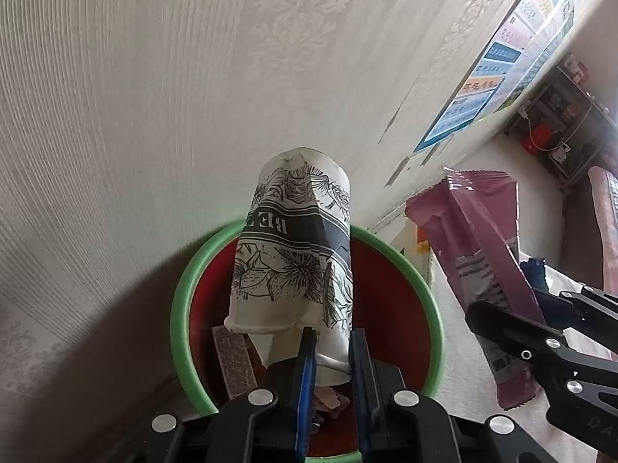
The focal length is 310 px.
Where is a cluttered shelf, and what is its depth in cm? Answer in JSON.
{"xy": [566, 123], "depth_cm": 174.3}
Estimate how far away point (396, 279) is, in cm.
32.7
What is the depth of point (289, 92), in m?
0.20
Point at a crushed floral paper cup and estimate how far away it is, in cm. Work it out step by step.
Location: (292, 245)
Edges: (234, 263), (351, 268)
Size in pixels = sqrt((351 - 234)**2 + (268 - 263)**2) = 117 px
Actual size ~ 4.6 cm
Depth = focal length * actual size / size in pixels = 310 * 4.6 / 117 = 12.2 cm
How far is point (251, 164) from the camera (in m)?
0.23
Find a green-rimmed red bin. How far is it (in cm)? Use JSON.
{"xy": [181, 316], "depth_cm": 21.1}
